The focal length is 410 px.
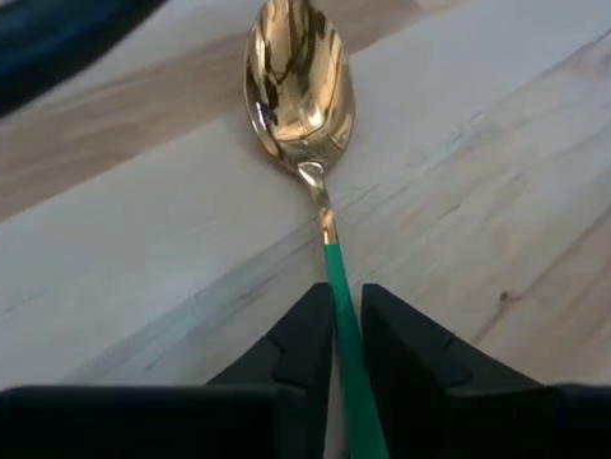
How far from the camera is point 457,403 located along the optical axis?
0.173 ft

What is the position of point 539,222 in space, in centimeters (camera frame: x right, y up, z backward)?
(8.0, 0.2, -14.0)

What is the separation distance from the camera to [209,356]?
0.10 m

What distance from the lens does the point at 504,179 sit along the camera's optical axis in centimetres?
14.4

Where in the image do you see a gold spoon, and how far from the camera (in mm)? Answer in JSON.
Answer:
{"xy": [298, 83], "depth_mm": 120}

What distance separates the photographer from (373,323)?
9.0 centimetres

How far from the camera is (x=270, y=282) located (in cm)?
11.3

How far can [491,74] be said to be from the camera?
16.3 centimetres

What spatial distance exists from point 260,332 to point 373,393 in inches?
1.30

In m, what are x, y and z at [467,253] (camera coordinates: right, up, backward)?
(0.052, -0.008, -0.130)

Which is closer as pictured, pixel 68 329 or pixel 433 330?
pixel 433 330

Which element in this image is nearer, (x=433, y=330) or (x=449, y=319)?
(x=433, y=330)

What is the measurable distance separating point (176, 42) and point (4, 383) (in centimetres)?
11.2

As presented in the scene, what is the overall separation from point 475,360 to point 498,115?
12.0cm

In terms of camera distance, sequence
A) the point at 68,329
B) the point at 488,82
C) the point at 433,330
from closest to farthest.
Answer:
1. the point at 433,330
2. the point at 68,329
3. the point at 488,82

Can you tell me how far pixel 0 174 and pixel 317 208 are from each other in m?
0.09

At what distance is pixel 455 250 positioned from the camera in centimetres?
13.0

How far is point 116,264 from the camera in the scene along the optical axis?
109 millimetres
